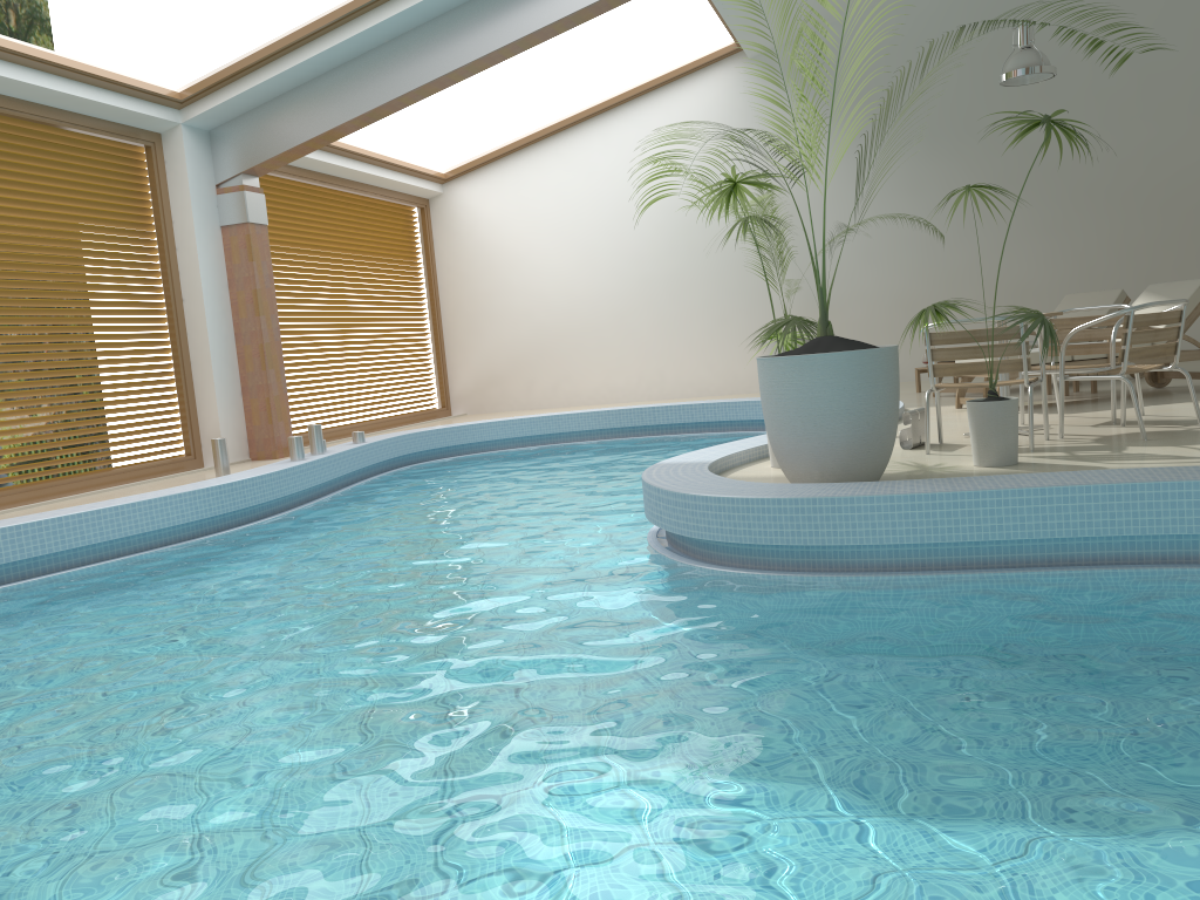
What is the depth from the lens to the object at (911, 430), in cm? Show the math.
Edge pixels: (909, 408), (909, 449)
True size parallel to the image plane ≈ 24.4 cm
Apparent size = 449 − 408 = 41 px
Focal length ≈ 1040 px
Distance from the camera = focal length × true size / apparent size = 1040 × 24.4 / 41 = 618.9 cm
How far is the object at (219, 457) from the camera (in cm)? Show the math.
Edge pixels: (218, 438), (223, 475)
True size parallel to the image plane ≈ 30.1 cm
Apparent size = √((223 − 218)² + (475 − 438)²) = 37 px
Distance from the camera = focal length × true size / apparent size = 1040 × 30.1 / 37 = 846.1 cm
